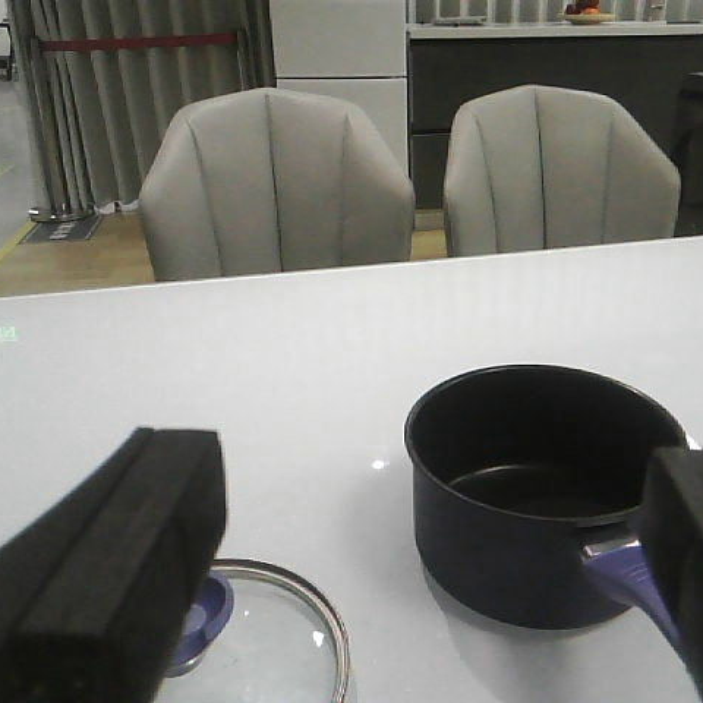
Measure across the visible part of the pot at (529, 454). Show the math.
Actual span ≈ 17.3 cm
Opposite edges: (535, 627), (549, 367)
Apparent span = √((549 − 535)² + (627 − 367)²) = 260 px
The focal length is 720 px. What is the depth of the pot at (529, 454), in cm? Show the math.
Distance = focal length × actual span ÷ apparent span = 720 × 17.3 ÷ 260 = 47.9 cm
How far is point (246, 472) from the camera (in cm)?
54.4
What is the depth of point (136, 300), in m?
0.84
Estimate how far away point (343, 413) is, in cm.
62.0
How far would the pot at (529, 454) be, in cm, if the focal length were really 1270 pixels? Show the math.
Distance = focal length × actual span ÷ apparent span = 1270 × 17.3 ÷ 260 = 84.5 cm
